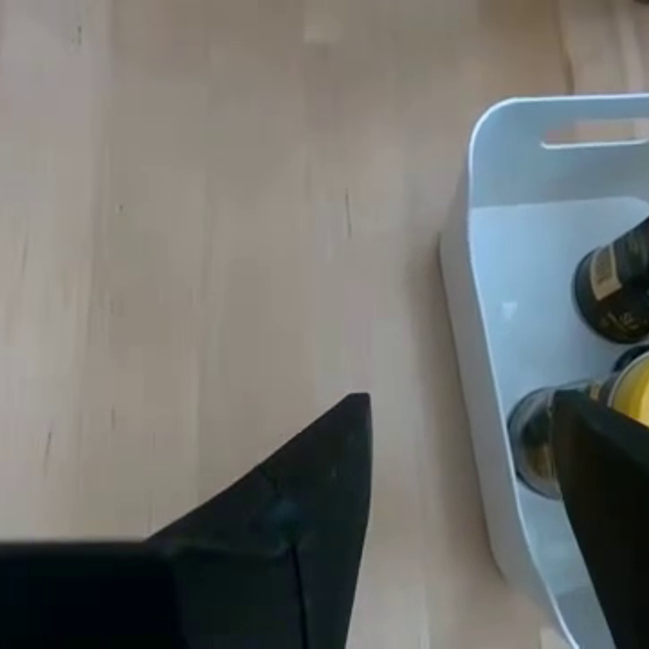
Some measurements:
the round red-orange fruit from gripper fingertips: Not in view.
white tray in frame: Yes.
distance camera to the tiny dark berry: Not in this picture.
